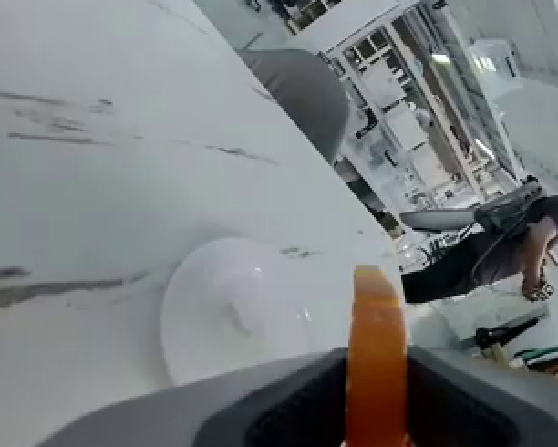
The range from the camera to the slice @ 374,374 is 79 millimetres.
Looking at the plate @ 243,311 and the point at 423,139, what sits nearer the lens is the plate @ 243,311.
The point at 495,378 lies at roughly 65 millimetres from the camera.
